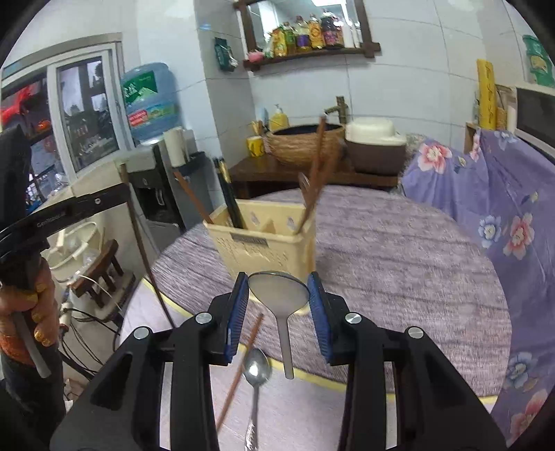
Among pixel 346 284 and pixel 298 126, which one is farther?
pixel 298 126

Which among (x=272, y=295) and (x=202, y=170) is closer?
(x=272, y=295)

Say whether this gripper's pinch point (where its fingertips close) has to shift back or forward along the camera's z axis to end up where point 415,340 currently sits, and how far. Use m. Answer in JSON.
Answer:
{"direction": "back", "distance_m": 0.070}

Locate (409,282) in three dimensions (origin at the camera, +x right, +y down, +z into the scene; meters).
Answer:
(0.228, 0.101, 0.310)

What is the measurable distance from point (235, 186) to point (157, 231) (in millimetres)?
528

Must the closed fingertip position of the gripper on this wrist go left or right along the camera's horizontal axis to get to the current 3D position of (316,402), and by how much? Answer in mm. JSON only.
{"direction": "right", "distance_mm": 46}

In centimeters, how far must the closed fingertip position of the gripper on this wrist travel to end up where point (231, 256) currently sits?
17.9

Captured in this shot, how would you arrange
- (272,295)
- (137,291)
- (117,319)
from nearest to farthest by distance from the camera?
(272,295)
(137,291)
(117,319)

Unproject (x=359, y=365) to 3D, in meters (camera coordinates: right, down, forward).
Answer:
(0.026, 0.045, 0.053)

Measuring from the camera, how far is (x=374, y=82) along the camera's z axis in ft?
2.81

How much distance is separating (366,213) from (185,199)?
851 millimetres

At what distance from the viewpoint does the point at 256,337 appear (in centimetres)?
28.7

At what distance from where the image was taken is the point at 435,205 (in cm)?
59.5

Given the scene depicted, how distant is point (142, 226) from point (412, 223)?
1.31 m

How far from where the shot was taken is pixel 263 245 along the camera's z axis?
0.25 metres

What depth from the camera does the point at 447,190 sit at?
1.861ft

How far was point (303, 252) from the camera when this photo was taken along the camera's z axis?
24.4cm

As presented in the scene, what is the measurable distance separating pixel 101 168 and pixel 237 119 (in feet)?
2.62

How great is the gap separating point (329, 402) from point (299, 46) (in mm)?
1296

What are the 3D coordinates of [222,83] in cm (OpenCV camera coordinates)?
(-28.5, -71.4, 89.1)

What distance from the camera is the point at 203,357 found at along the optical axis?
0.06 metres

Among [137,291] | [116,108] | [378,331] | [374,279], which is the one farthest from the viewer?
[116,108]

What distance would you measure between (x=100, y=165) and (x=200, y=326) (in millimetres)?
1204

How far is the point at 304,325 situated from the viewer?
29.2 cm

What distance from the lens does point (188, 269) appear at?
439mm

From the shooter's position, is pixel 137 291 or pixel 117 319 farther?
pixel 117 319

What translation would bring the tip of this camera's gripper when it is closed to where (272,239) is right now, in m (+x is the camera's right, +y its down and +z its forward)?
(-0.007, -0.020, 0.105)
